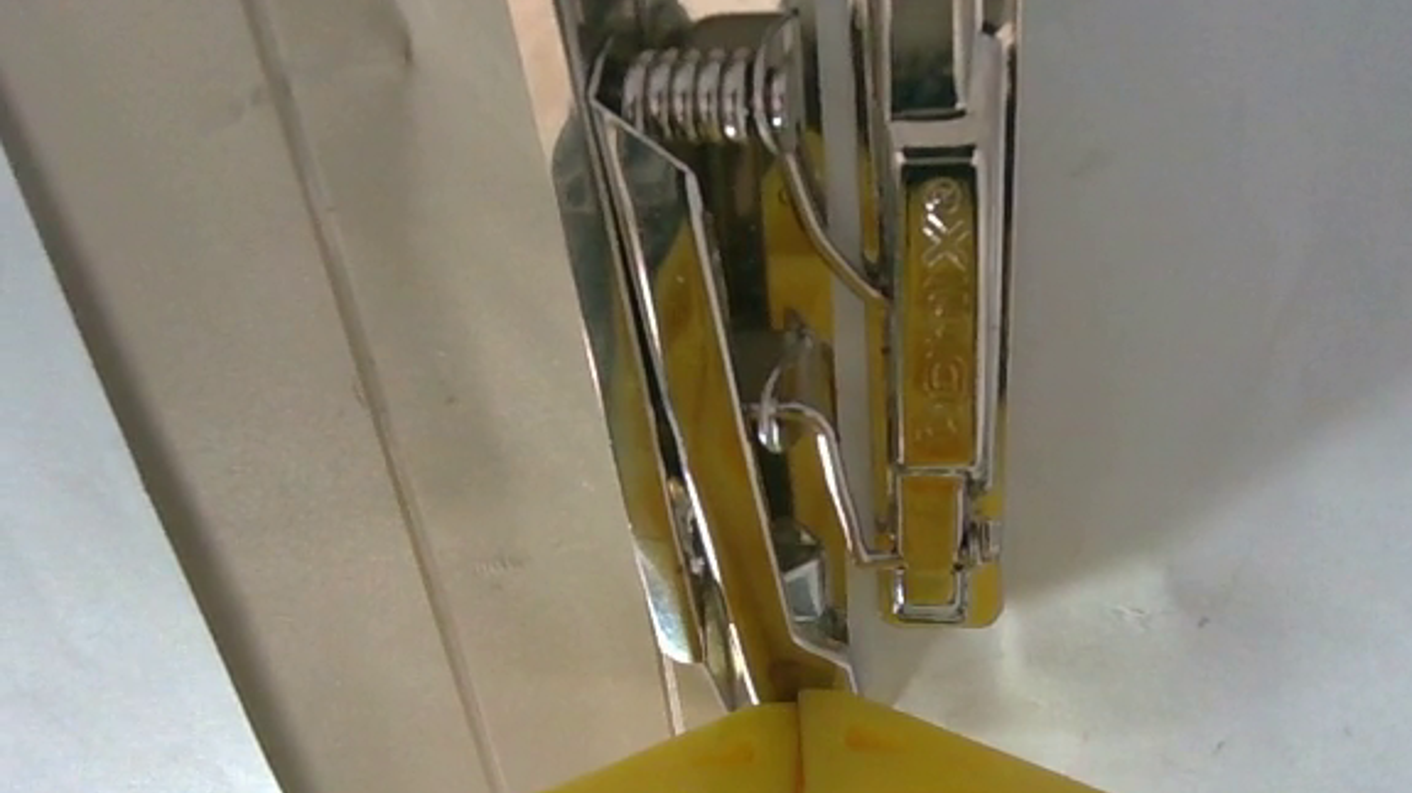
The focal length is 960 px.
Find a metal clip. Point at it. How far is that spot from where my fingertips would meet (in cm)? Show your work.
Where the fingertips would meet: pixel (799, 742), depth ≈ 9.3 cm
Metal clip: pixel (789, 65), depth ≈ 6.4 cm
Forward = object depth - fingertip depth = 6.4 - 9.3 = -2.9 cm
Right of the fingertips ≈ -0.1 cm
Down from the fingertips ≈ -5.6 cm
Straight-line distance = √(forward² + right² + down²) = √((-2.9)² + (-0.1)² + (-5.6)²) = 6.3 cm
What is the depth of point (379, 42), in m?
0.068
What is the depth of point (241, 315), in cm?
7.8
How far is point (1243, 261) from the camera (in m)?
0.074
